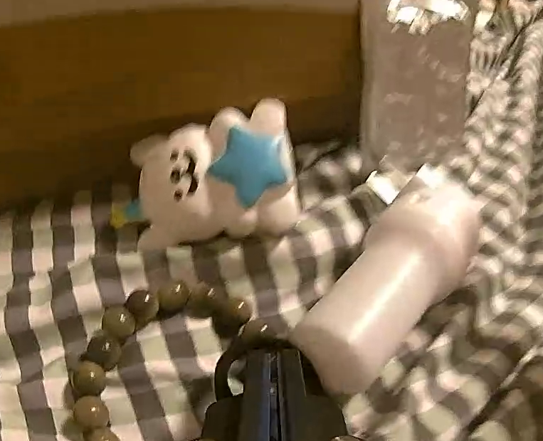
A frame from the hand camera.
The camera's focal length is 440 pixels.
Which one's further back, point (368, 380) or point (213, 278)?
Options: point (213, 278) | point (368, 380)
point (213, 278)
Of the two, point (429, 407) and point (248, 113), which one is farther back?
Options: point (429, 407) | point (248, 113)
point (248, 113)
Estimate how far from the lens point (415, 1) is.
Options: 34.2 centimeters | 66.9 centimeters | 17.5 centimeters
17.5 centimeters
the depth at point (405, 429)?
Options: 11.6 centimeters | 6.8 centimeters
11.6 centimeters
